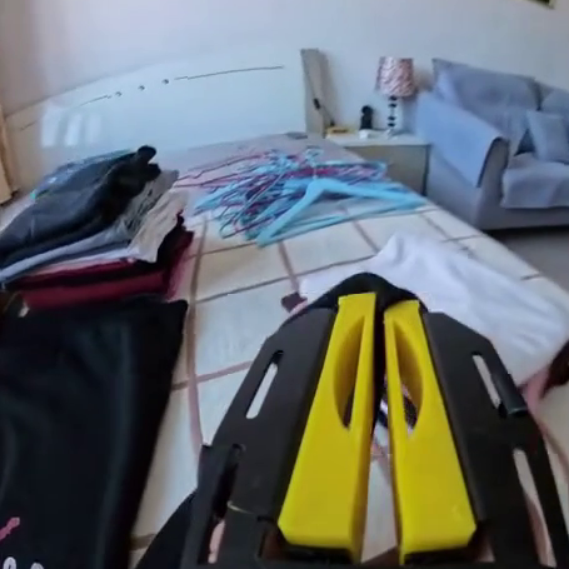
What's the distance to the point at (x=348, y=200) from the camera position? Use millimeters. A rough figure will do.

Approximately 860 millimetres.

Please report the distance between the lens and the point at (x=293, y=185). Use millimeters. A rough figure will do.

Approximately 876 millimetres.

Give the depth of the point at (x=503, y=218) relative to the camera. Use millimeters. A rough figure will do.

Approximately 1570 millimetres.

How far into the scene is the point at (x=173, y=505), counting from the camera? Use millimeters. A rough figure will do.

Approximately 286 millimetres.

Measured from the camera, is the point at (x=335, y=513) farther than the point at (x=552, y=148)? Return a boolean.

False

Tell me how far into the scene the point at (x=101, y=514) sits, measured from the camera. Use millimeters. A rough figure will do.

Approximately 275 millimetres.

